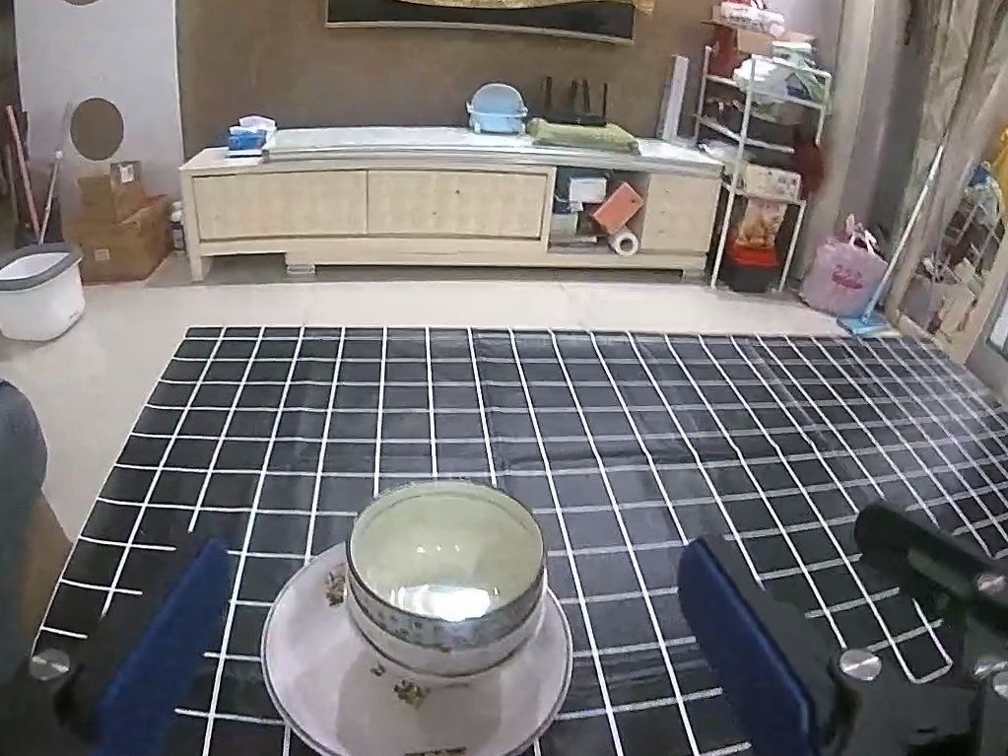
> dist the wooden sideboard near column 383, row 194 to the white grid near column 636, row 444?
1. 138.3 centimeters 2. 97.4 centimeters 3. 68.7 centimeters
1
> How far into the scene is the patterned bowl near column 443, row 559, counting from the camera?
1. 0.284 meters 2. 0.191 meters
1
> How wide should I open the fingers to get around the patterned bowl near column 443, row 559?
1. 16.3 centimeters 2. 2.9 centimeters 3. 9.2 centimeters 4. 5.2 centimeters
3
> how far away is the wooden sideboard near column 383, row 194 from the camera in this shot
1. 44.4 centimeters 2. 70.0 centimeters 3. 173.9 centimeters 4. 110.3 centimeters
3
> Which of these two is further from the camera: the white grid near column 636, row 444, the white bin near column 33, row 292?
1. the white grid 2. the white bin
2
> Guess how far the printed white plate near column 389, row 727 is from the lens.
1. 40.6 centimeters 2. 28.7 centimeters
2
